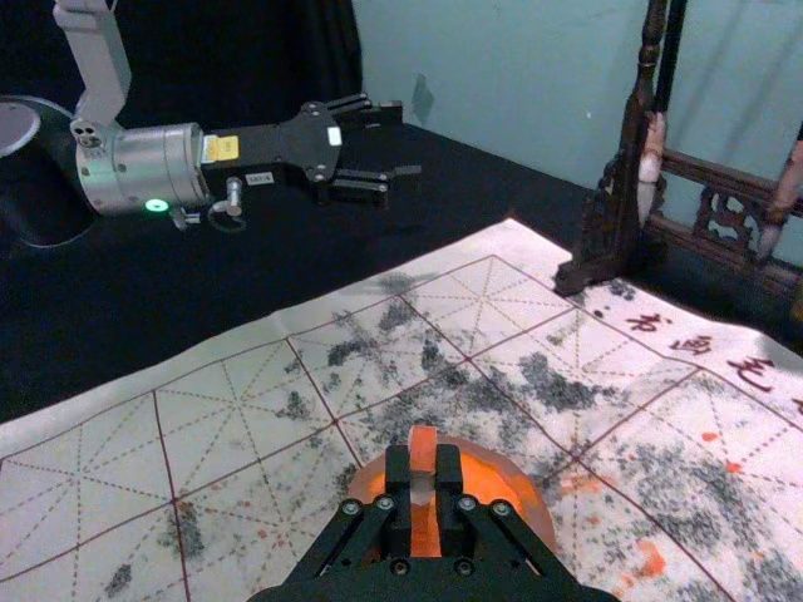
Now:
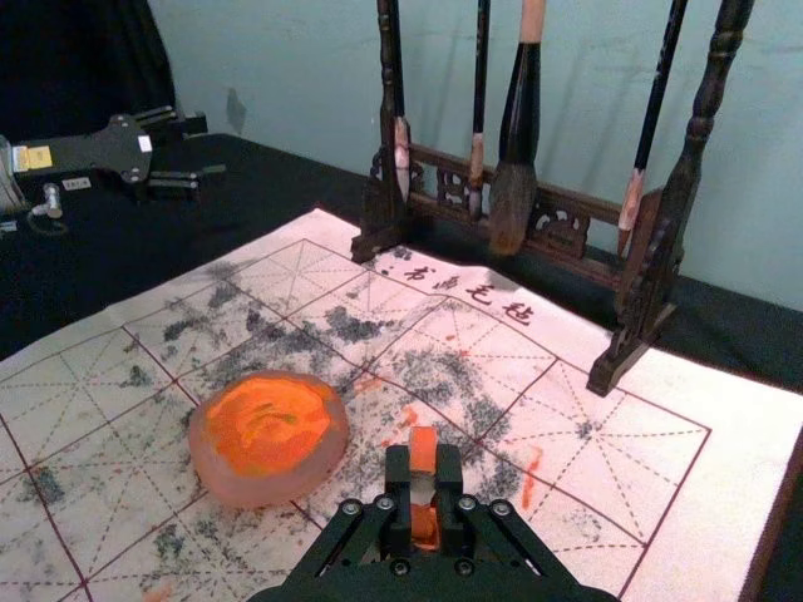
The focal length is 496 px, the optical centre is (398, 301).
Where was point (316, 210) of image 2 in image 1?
[509, 220]
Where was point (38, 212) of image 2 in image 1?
[218, 209]
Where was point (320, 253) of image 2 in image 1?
[513, 277]
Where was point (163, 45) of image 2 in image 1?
[357, 30]
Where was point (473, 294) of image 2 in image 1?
[740, 370]
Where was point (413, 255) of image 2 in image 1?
[637, 294]
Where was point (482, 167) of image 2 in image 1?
[798, 192]
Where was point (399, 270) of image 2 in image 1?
[618, 313]
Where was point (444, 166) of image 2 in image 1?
[719, 184]
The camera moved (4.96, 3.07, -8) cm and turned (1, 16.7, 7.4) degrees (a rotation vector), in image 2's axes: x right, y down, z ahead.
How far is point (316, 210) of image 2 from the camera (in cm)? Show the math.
In image 1: (509, 220)
Lens distortion: small
Without the rotation = (509, 220) rotated by (-1, -16.7, -7.4) degrees = (352, 226)
Disparity in x = 352 − 316 = 36 px
Pixels from centre = 352 − 398 = -46 px
Depth = (focal length × move right − pixels from centre × move ahead) ÷ disparity = (496 × 4.96 − (-46) × (-8)) ÷ 36 = (2460.16 − 368) ÷ 36 = 2092.16 ÷ 36 = 58.1 cm
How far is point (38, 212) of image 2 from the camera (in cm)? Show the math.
In image 1: (218, 209)
Lens distortion: small
Without the rotation = (218, 209) rotated by (-1, -16.7, -7.4) degrees = (18, 241)
Disparity in y = 241 − 212 = 29 px
Pixels from centre = 241 − 301 = -60 px
Depth = (focal length × move down − pixels from centre × move ahead) ÷ disparity = (496 × 3.07 − (-60) × (-8)) ÷ 29 = (1522.72 − 480) ÷ 29 = 1042.72 ÷ 29 = 36.0 cm
